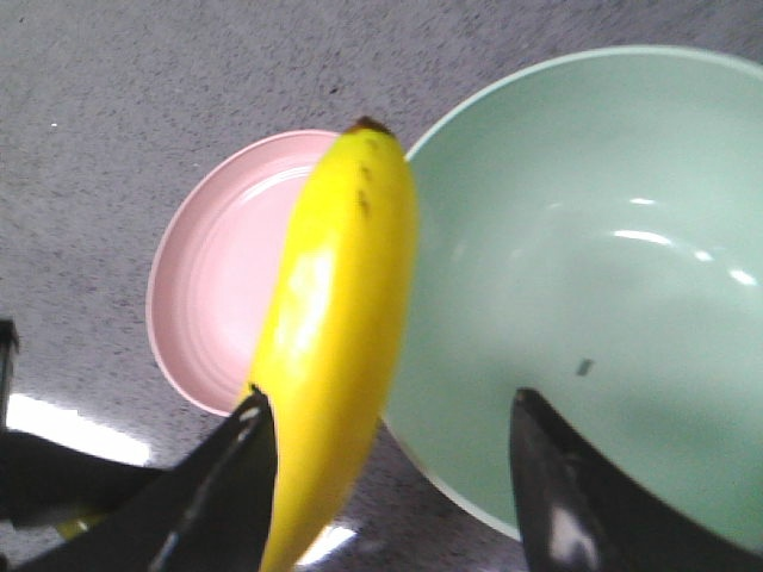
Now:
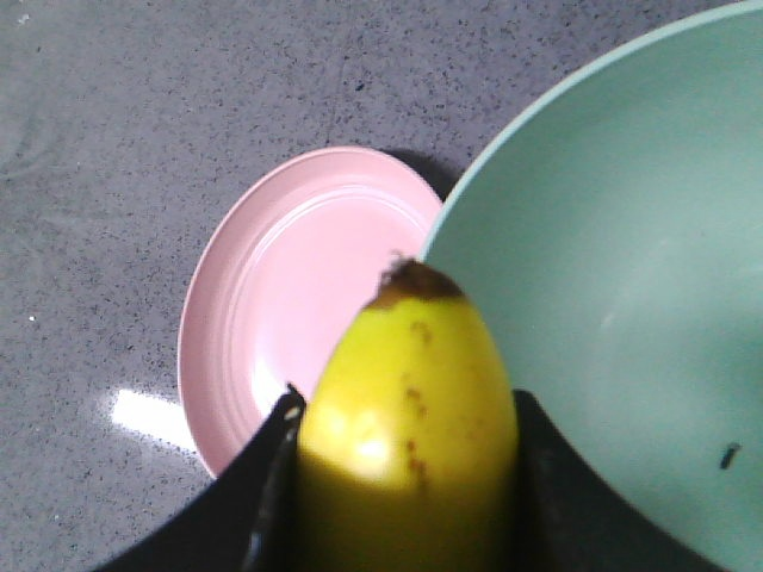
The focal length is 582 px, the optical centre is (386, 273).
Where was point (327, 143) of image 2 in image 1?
[301, 128]
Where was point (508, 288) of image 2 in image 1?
[439, 234]
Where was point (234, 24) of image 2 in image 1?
[226, 26]
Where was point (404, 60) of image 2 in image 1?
[373, 74]
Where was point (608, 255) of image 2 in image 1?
[511, 221]
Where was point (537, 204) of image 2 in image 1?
[466, 173]
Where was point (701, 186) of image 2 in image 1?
[576, 178]
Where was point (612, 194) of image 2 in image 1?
[517, 175]
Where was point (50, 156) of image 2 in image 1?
[23, 116]
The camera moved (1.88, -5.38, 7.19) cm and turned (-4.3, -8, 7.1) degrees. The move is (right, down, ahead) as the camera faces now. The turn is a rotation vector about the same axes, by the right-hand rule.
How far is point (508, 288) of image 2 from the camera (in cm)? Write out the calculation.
Same point in image 1: (439, 234)
Lens distortion: small
Without the rotation = (439, 234) rotated by (4.3, 8, -7.1) degrees = (515, 177)
Shift in y = 177 − 288 = -111 px
Pixels from centre = 177 − 273 = -96 px
Depth = (focal length × move down − pixels from centre × move ahead) / shift = (582 × (-5.38) − (-96) × 7.19) / (-111) = (-3131.16 − (-690.24)) / (-111) = -2440.92 / (-111) = 22.0 cm
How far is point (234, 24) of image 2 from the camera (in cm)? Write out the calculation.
Same point in image 1: (226, 26)
Lens distortion: small
Without the rotation = (226, 26) rotated by (4.3, 8, -7.1) degrees = (275, -1)
Shift in x = 275 − 234 = 41 px
Pixels from centre = 275 − 386 = -111 px
Depth = (focal length × move right − pixels from centre × move ahead) / shift = (582 × 1.88 − (-111) × 7.19) / 41 = (1094.16 − (-798.09)) / 41 = 1892.25 / 41 = 46.2 cm
